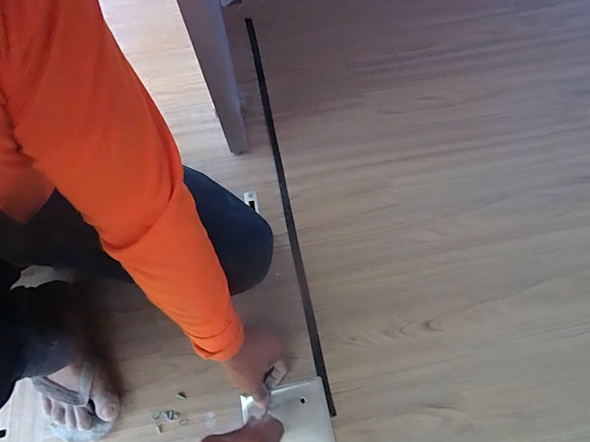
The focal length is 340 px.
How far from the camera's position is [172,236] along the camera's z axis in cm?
34.0

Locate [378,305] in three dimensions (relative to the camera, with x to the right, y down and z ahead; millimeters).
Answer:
(145, 145, 588)

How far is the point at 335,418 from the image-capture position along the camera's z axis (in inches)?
20.61

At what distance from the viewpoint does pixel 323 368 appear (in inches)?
21.65

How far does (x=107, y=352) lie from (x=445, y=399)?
0.545m

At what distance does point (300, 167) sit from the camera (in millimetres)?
687

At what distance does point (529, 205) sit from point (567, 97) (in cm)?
31.0

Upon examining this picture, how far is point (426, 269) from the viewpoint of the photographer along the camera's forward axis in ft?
1.994

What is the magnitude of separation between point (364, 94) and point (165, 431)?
0.732 metres

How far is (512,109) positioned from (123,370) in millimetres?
896

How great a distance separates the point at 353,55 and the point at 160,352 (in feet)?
2.420

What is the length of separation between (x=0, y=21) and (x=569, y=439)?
0.763 m

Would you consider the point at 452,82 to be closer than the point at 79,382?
No

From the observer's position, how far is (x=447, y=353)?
0.554m

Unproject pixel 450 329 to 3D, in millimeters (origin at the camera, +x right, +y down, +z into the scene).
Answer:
(259, 181, 569)

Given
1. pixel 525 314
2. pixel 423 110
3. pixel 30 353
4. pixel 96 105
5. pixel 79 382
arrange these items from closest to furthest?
1. pixel 96 105
2. pixel 30 353
3. pixel 79 382
4. pixel 525 314
5. pixel 423 110

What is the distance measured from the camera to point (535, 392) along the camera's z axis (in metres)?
0.528

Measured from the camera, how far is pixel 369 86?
2.495 feet

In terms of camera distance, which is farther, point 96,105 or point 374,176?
point 374,176

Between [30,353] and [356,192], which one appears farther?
[356,192]

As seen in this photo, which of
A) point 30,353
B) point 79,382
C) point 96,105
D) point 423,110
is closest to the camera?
point 96,105

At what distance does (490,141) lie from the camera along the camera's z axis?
699 millimetres

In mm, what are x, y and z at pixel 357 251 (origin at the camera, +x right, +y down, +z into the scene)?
(115, 55, 624)
